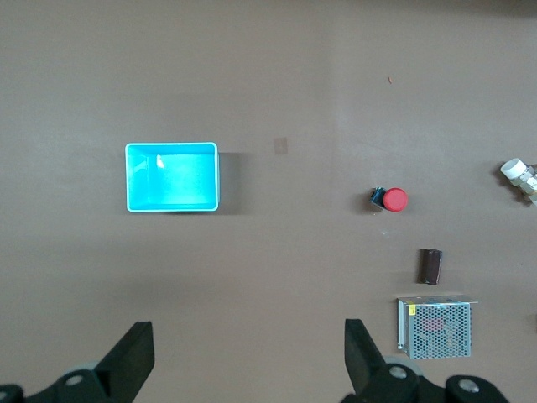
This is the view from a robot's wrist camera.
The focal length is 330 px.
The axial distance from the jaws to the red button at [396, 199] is 361 mm.
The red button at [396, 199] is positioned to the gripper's right.
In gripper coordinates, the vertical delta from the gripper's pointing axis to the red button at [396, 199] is 40 mm up.
